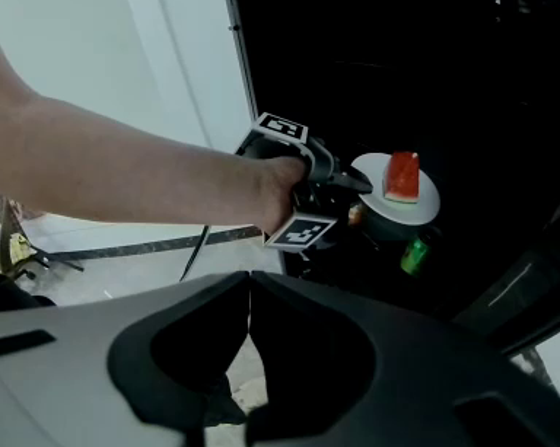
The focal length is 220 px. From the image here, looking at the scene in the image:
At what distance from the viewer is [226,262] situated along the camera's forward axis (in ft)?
3.764

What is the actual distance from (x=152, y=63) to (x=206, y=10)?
243 millimetres

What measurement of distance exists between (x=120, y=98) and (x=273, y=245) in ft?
2.672

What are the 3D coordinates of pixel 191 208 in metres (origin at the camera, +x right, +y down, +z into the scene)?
(-0.074, -0.010, 0.177)

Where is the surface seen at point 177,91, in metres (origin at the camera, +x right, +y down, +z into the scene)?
(-0.341, -0.429, 0.590)

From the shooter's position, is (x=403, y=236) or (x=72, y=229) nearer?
(x=403, y=236)

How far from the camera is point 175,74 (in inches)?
21.65

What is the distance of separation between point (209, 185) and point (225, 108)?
0.622 meters

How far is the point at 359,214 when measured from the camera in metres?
0.563

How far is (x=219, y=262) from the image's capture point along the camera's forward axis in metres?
1.155

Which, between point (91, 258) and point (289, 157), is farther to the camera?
point (91, 258)

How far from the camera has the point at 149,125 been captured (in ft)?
2.252

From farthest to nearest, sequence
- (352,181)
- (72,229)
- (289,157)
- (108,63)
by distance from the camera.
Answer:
(72,229), (108,63), (352,181), (289,157)

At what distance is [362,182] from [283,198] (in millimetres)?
143

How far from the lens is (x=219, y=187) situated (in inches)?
7.13

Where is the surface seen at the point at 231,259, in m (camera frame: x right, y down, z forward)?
(-0.250, 0.194, 1.151)

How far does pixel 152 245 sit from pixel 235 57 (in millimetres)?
1114

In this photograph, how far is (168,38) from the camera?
0.460 meters

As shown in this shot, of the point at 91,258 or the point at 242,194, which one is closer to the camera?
the point at 242,194

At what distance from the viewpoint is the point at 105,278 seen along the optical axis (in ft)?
3.720

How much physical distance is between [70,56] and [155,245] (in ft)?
3.432

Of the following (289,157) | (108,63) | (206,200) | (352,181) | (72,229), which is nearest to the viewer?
(206,200)

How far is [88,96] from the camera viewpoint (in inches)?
21.54
